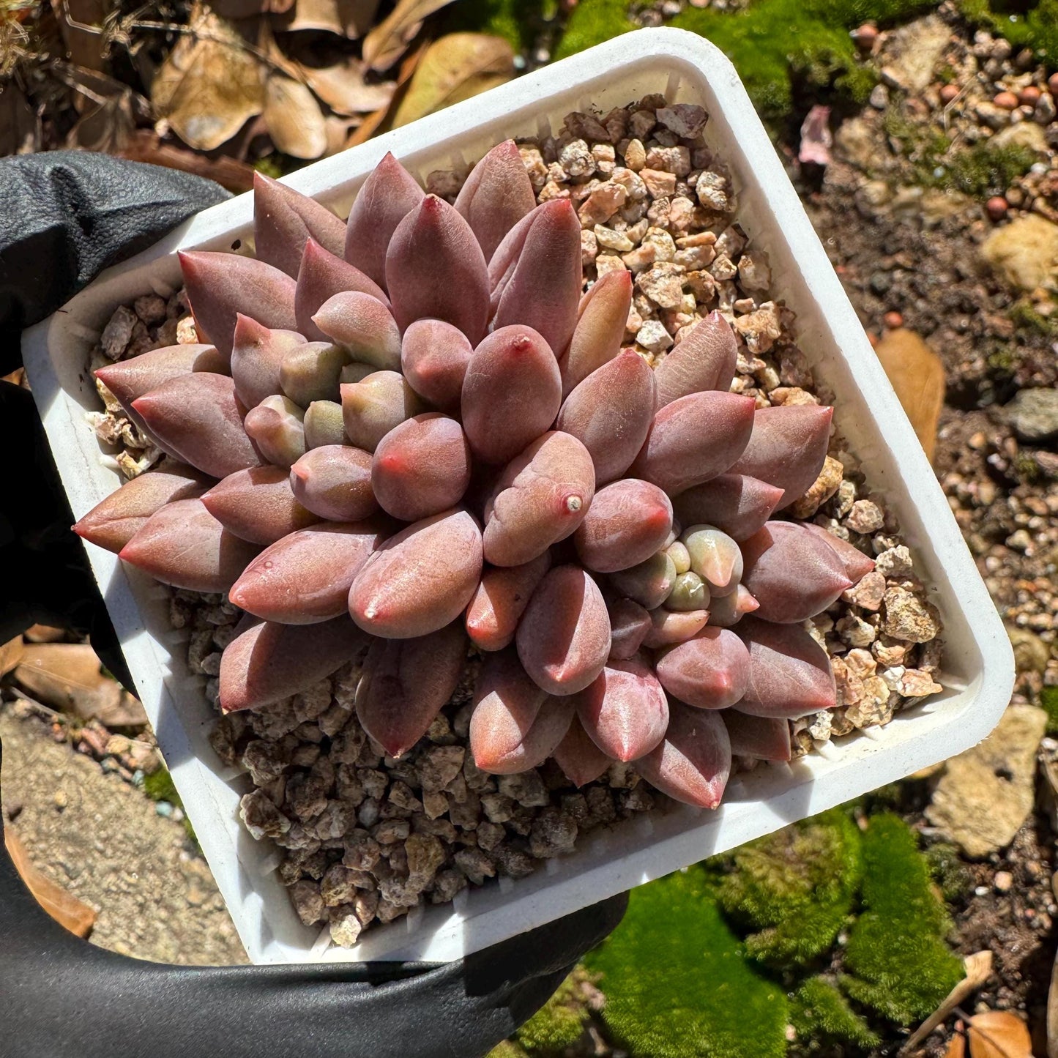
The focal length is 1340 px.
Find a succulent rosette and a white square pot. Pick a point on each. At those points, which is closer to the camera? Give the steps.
Succulent rosette: pixel (482, 490), depth ≈ 13.8 cm
White square pot: pixel (853, 414), depth ≈ 16.0 cm
Compare the depths: 13.8 < 16.0
Closer to the camera: succulent rosette
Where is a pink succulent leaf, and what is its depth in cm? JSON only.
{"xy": [307, 572], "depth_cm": 13.2}
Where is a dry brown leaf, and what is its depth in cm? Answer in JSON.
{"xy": [914, 381], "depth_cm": 22.2}
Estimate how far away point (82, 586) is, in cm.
18.6
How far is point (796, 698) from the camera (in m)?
0.141
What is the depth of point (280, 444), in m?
0.136
